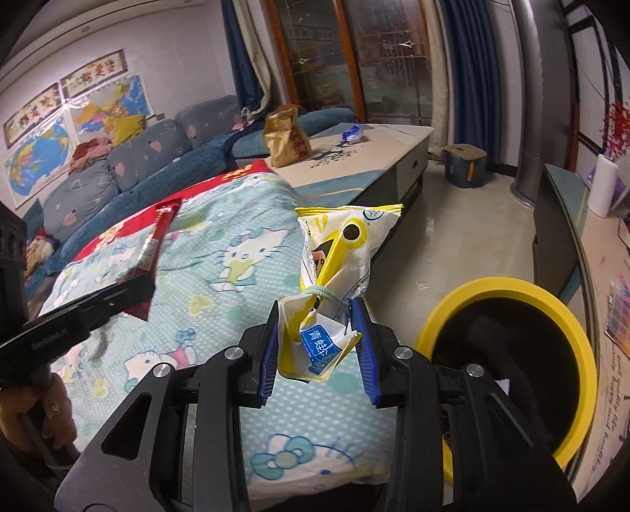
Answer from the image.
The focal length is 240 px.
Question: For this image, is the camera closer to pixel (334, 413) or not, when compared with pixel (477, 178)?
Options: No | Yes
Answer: Yes

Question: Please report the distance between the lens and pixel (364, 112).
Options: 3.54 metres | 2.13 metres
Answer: 2.13 metres

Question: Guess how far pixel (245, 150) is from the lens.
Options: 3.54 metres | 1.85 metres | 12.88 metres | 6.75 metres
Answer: 1.85 metres

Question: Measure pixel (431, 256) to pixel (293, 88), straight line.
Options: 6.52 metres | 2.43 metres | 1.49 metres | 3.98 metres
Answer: 2.43 metres

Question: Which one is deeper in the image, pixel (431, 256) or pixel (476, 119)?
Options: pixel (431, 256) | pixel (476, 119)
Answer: pixel (476, 119)

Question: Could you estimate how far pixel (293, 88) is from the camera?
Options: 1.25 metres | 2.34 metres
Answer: 2.34 metres

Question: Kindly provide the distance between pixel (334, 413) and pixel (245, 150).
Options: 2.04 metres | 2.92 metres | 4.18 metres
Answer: 2.04 metres

